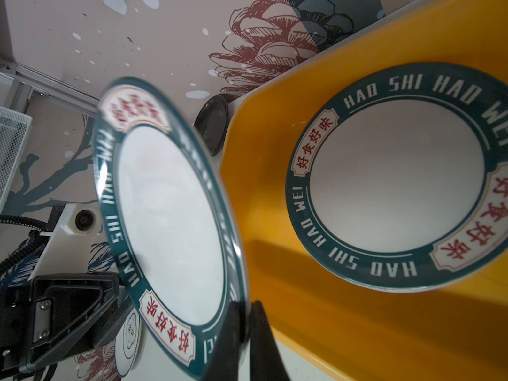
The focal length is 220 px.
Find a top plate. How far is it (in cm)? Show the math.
Position in the image: (413, 196)
Edges: (371, 74), (461, 277)
Span in pixels = sqrt((461 - 371)**2 + (277 - 74)**2) = 222 px
True span ~ 17.2 cm
Distance = focal length * true span / span in pixels = 220 * 17.2 / 222 = 17.0 cm
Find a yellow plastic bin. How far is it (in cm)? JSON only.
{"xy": [473, 330], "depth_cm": 15.1}
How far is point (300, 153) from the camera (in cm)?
25.4
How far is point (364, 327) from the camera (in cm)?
19.3
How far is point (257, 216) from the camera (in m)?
0.327
